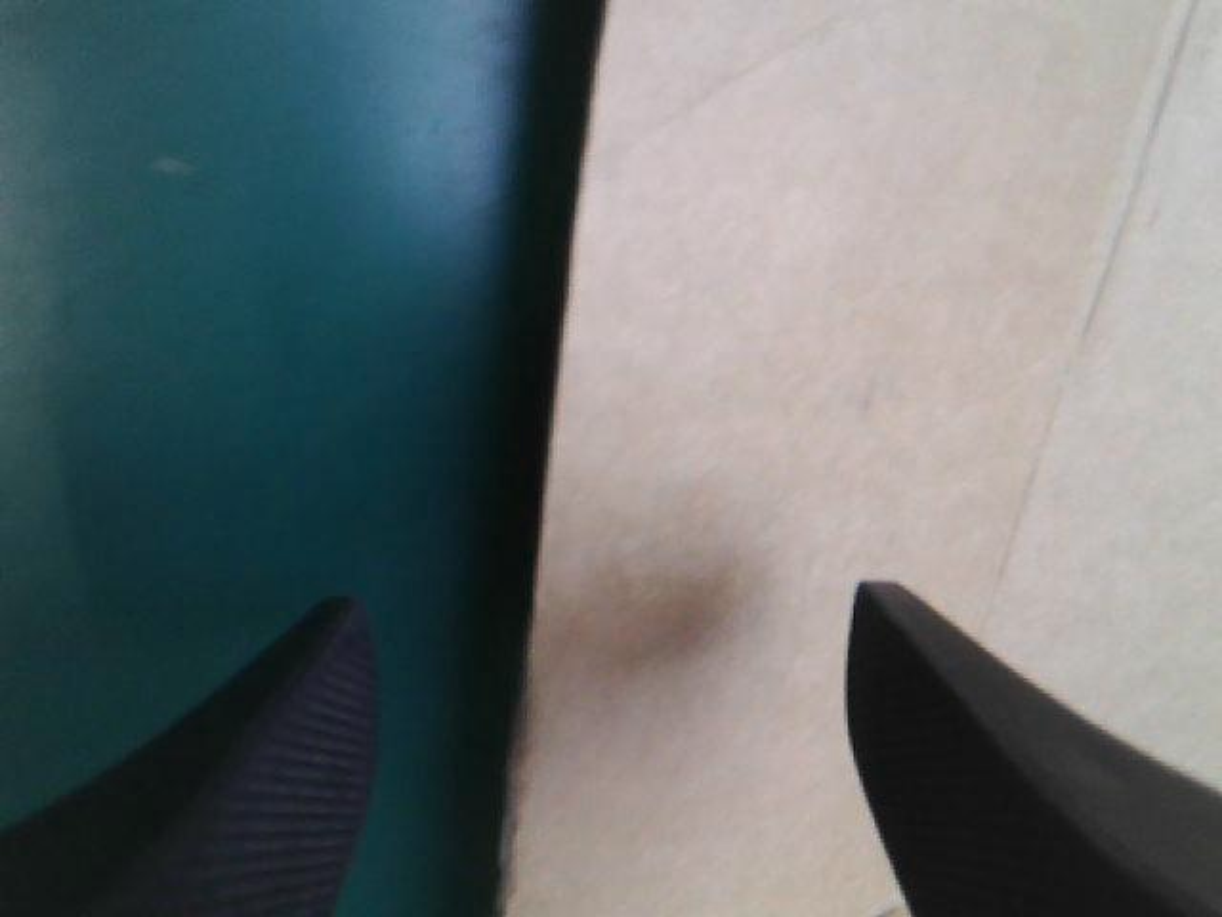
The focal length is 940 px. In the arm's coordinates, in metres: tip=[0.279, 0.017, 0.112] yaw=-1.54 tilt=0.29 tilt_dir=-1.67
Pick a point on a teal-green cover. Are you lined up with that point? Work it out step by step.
Teal-green cover: at (287, 214)
Where the gripper would land: (567, 563)
Error right in the image: about -0.031 m
Error up in the image: about 0.052 m
Image right, in the arm's axes = (cos(yaw), sin(yaw)) = (cos(-1.54), sin(-1.54)) = (0.031, -1.000)
Image up, in the arm's axes = (-sin(yaw), cos(yaw)) = (1.000, 0.031)
Move = error right * image right + error up * image up = -0.031 * (0.031, -1.000) + 0.052 * (1.000, 0.031) = (0.051, 0.033) m
Target = tip + move = (0.279, 0.017) + (0.051, 0.033) = (0.330, 0.050) m
Length of the move = sqrt(0.051^2 + 0.033^2) = 0.061 m
Lined up (within 0.02 m)? 0.061 >= 0.02, so no
